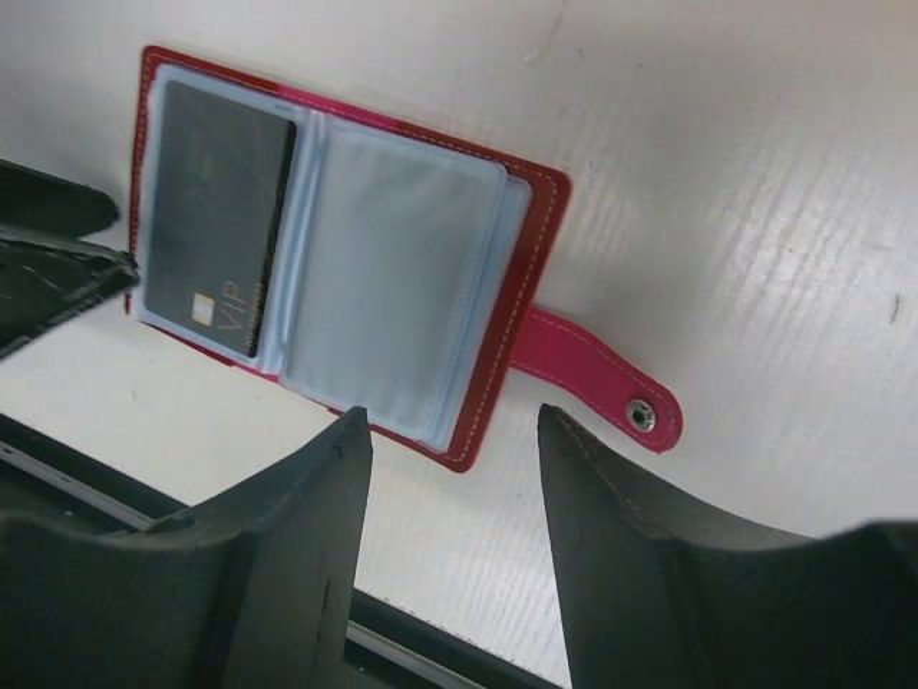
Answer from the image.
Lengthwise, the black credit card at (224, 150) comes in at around 0.084 m.
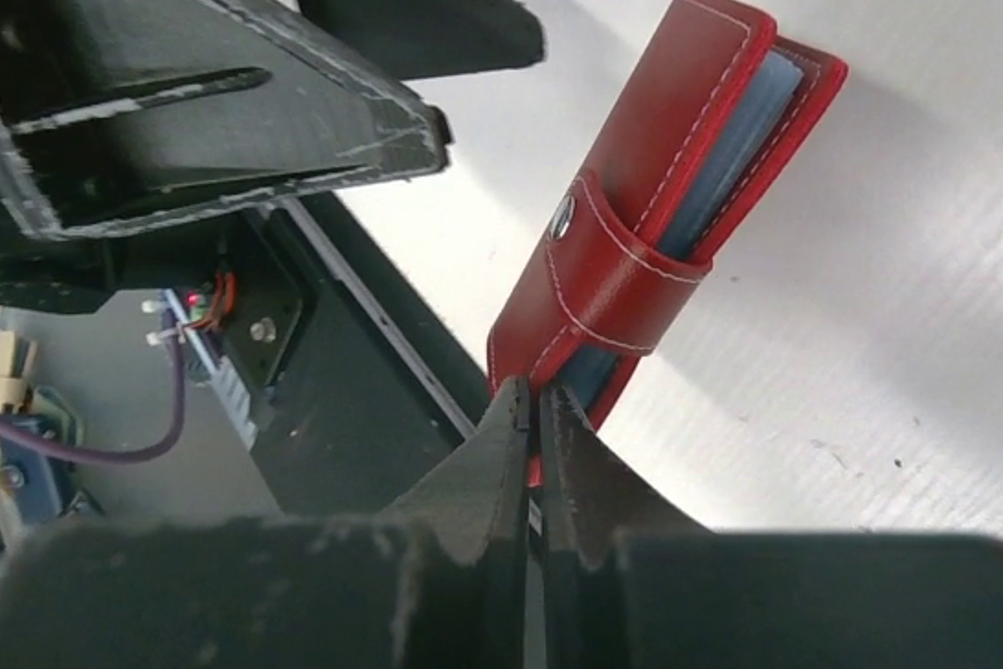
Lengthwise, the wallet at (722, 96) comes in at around 0.071 m.
